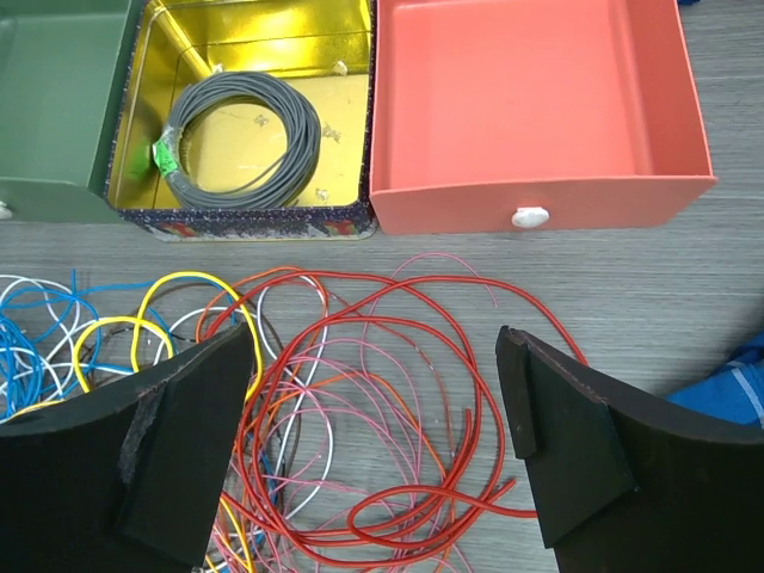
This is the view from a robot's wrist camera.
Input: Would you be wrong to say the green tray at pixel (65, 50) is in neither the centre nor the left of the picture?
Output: yes
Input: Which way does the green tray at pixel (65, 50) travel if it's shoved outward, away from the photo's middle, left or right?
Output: left
